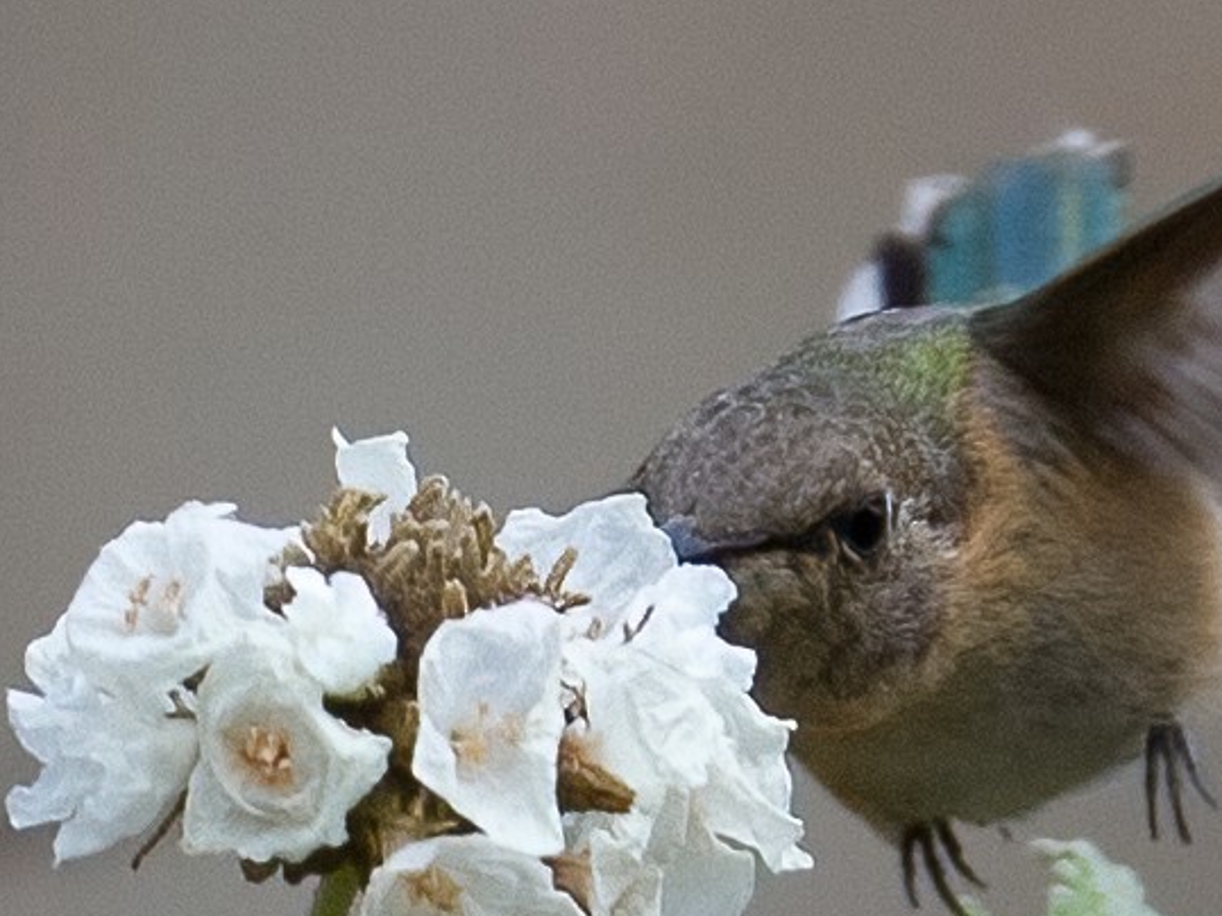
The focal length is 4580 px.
The z-distance from the camera to the white flower cluster near [474, 756] is 15.6 centimeters.
